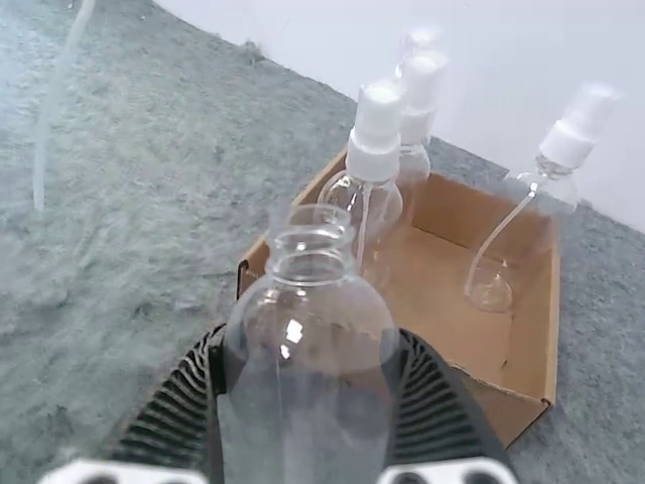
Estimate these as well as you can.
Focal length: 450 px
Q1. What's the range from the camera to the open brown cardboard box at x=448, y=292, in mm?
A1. It's roughly 310 millimeters from the lens.

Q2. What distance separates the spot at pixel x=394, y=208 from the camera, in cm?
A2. Depth: 22.7 centimeters.

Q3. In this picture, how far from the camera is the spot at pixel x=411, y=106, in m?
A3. It's 0.218 meters away.

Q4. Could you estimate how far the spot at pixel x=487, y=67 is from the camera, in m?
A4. Roughly 0.421 meters.

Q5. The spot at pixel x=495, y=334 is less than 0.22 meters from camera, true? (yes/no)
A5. No

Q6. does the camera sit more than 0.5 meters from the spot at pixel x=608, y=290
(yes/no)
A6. No

